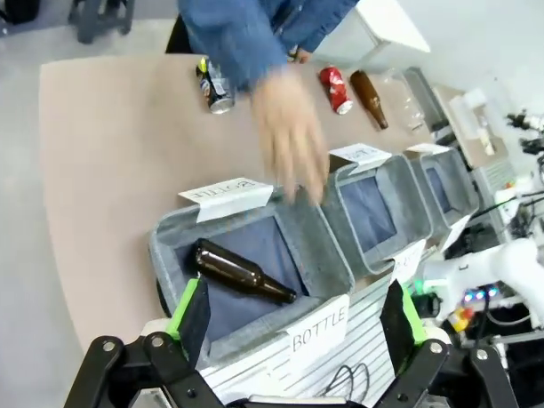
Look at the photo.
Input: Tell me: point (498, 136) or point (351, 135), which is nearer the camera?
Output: point (351, 135)
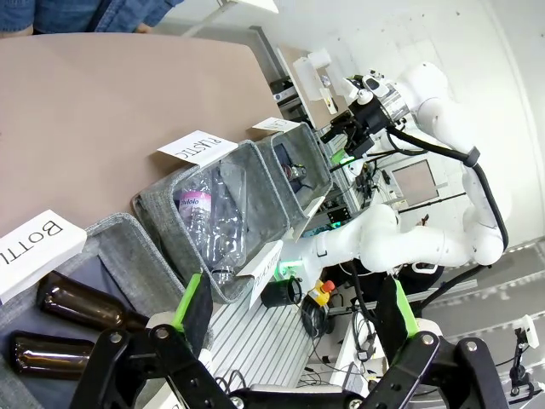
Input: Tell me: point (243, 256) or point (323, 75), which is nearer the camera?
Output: point (243, 256)
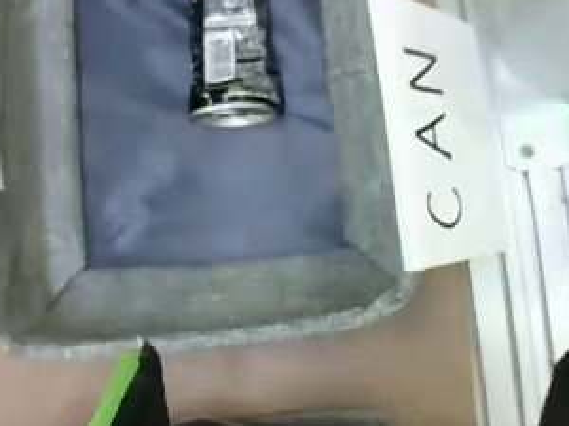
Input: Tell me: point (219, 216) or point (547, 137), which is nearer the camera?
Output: point (219, 216)
